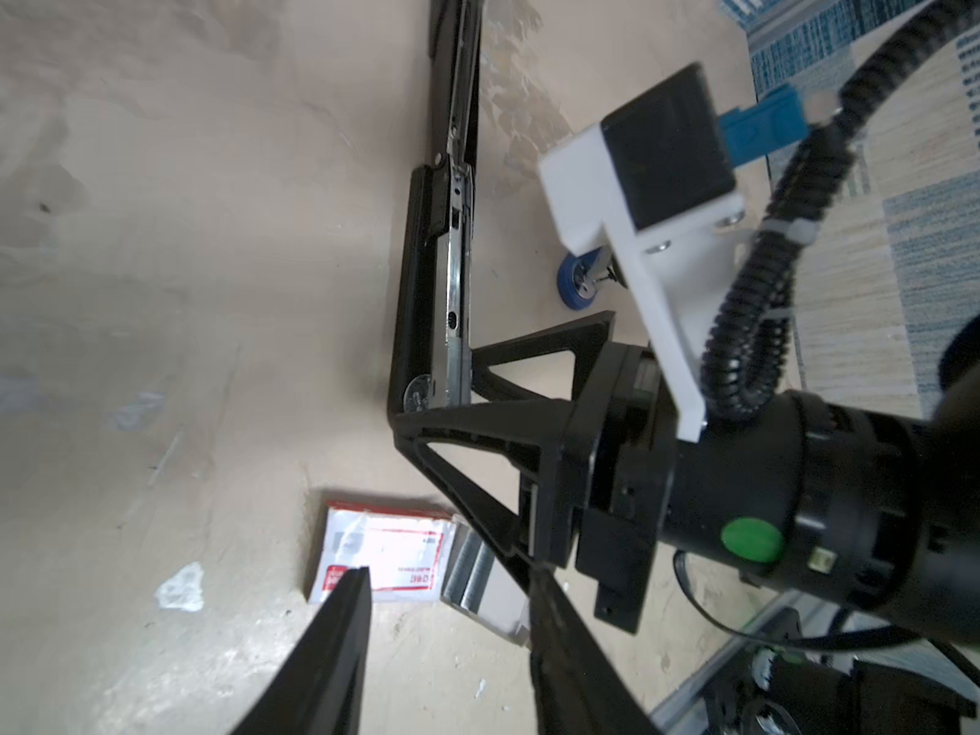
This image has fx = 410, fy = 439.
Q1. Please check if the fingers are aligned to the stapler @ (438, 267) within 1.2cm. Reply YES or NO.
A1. NO.

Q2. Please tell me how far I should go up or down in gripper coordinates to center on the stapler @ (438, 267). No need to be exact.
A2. It's 3cm up.

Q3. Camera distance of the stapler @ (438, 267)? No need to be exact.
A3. 22cm or so.

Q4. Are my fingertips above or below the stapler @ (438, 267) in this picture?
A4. The fingertips appear below the stapler @ (438, 267) in the picture.

